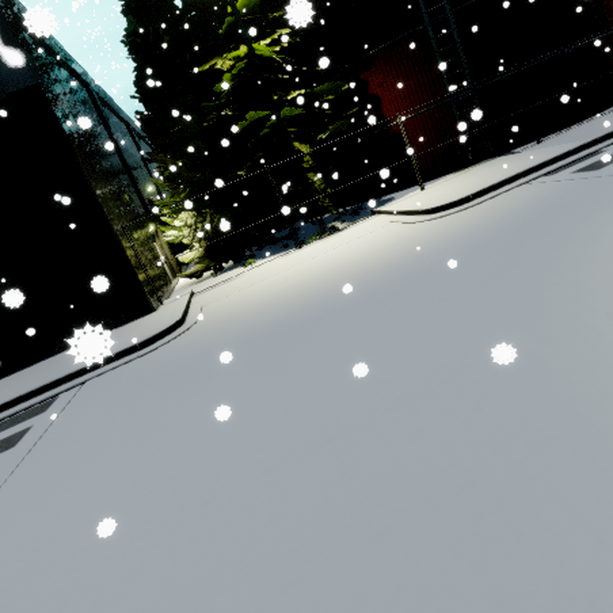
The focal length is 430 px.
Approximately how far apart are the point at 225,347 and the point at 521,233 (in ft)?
19.0

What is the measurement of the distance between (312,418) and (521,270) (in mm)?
3691

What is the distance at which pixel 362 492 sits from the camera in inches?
135

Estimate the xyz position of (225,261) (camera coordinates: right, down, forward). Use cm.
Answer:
(-350, -205, 1894)

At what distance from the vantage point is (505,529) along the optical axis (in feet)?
8.73

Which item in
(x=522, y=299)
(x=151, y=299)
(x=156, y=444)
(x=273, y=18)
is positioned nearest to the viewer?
(x=522, y=299)

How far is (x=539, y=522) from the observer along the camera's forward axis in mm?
2606

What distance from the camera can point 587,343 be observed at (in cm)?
393

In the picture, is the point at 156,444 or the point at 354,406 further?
the point at 156,444

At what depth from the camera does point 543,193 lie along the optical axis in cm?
962

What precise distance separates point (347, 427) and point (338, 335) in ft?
8.02

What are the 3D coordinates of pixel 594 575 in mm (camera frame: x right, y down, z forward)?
(1437, 1329, 2236)

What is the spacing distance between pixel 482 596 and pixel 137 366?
8.64 meters

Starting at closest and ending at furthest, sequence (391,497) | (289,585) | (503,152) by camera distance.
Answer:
(289,585)
(391,497)
(503,152)

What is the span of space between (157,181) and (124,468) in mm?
15896

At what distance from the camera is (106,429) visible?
6.89 m

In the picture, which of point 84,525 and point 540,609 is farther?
point 84,525

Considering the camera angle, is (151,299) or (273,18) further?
(273,18)

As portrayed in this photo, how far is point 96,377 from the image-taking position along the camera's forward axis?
10.2 meters

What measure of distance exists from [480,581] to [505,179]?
11391 mm

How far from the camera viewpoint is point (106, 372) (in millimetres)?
10306

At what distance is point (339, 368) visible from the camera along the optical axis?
5534 mm

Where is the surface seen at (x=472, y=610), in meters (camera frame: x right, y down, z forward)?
(0.86, 1.55, 2.33)
